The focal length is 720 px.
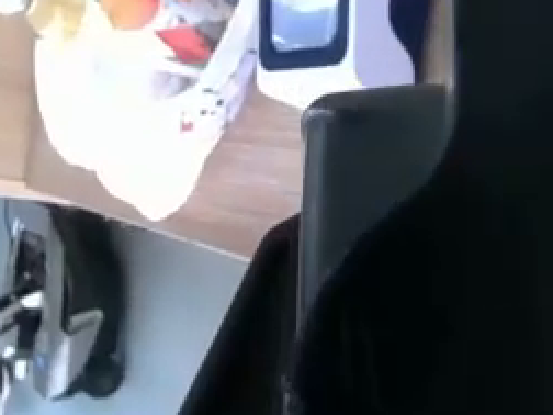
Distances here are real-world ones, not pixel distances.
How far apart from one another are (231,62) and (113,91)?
0.355 ft

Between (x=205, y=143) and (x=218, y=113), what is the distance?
29 millimetres

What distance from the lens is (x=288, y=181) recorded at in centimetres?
52.3

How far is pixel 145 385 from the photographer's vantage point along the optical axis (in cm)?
223.4

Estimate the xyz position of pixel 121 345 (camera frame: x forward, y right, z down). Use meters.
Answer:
(2.382, -0.499, 0.456)

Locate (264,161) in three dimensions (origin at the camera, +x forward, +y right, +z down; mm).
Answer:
(553, -7, -34)

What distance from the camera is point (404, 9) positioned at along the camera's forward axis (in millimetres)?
412

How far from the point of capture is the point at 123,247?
2.456 meters

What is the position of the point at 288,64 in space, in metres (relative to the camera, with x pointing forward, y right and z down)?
(0.439, 0.009, -0.084)

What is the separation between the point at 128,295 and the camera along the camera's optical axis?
2392mm

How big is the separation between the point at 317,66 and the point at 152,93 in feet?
0.702

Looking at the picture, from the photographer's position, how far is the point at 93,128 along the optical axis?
1.912 feet

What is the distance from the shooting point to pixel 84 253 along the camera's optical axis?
2.337 meters

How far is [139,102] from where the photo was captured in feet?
1.927

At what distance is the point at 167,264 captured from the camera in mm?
2206
